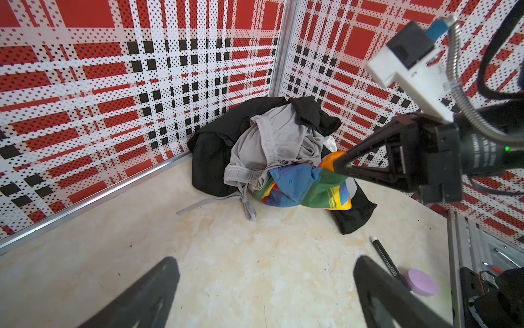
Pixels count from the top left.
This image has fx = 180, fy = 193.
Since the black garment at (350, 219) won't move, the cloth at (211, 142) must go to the right in the image to meet it.
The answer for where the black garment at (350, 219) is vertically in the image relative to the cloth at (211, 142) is down.
